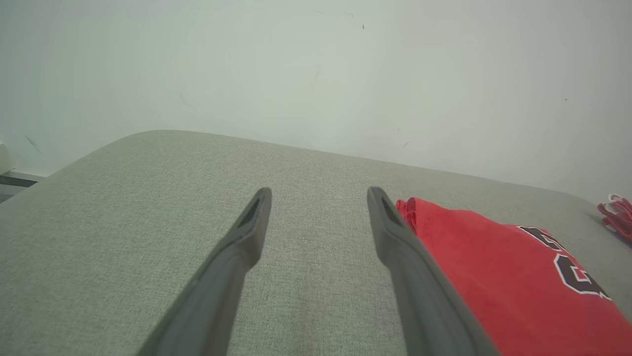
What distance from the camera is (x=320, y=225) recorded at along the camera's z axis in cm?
26.7

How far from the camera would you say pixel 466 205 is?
1.191 ft

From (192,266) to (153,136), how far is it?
0.344 meters

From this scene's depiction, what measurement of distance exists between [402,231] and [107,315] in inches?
8.42

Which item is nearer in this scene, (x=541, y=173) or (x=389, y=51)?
(x=389, y=51)

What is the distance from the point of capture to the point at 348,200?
316 millimetres

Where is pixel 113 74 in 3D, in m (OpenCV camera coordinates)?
(-0.481, -0.270, 0.534)

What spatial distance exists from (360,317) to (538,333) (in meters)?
0.140

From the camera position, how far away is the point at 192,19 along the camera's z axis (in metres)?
0.489

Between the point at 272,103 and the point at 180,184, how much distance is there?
1.178 ft

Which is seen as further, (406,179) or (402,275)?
(406,179)

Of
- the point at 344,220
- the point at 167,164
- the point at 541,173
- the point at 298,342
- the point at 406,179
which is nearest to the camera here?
the point at 298,342

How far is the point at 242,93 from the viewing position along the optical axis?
22.36 inches

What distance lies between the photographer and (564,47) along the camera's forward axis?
521 mm

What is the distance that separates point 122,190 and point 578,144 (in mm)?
1048

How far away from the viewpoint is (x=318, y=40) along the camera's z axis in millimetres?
519

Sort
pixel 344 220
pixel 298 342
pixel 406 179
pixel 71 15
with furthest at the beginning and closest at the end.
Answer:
pixel 71 15 → pixel 406 179 → pixel 344 220 → pixel 298 342

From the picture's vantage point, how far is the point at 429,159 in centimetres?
66.1

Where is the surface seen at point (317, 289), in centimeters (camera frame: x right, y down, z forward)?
(0.0, 8.7, 20.6)

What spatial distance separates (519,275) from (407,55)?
504 millimetres

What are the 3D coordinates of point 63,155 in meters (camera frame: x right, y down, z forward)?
(-0.714, -0.094, 0.630)

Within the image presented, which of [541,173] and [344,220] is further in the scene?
[541,173]

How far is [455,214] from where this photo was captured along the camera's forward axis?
0.824 feet
